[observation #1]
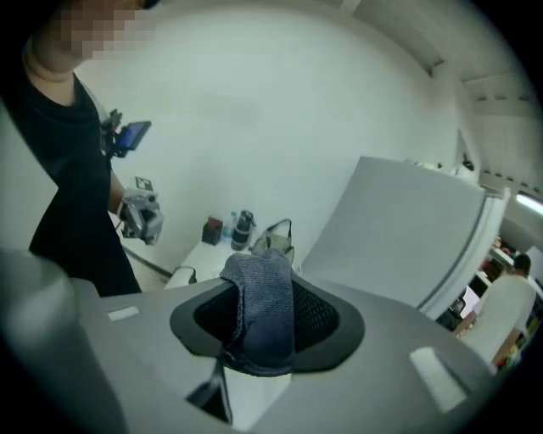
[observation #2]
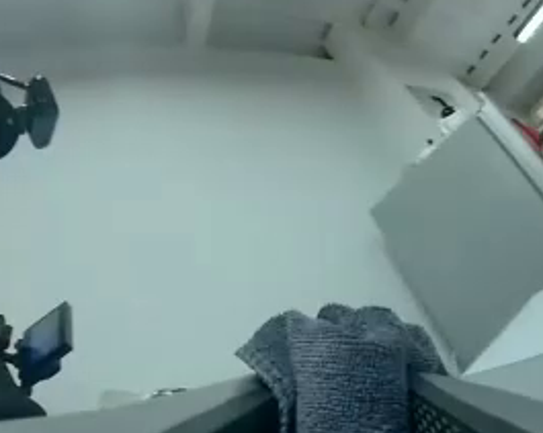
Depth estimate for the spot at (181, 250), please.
90.4 cm

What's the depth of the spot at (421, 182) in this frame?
83.6 cm

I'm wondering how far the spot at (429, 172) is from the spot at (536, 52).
293.5 cm

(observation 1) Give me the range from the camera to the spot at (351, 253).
40.6 cm

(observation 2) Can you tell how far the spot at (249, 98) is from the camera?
136.3 cm

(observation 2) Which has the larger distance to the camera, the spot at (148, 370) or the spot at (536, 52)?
the spot at (536, 52)

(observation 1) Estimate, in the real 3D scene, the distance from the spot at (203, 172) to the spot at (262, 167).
30.0 cm

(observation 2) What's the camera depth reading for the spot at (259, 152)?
119.2 cm

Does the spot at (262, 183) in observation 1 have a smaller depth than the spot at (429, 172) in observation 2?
yes

